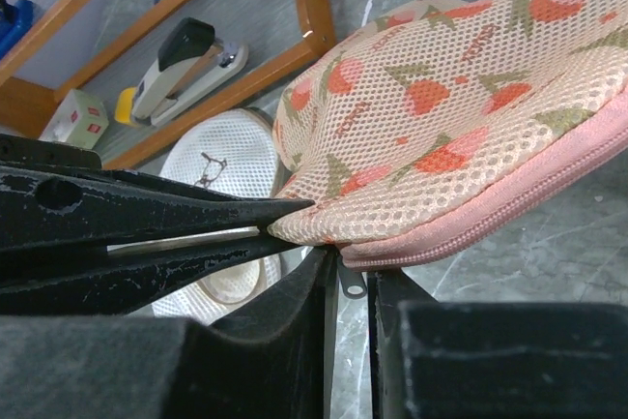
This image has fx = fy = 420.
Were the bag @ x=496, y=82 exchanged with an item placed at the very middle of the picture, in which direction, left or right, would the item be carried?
Right

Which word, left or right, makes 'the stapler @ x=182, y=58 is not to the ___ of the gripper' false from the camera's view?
Left

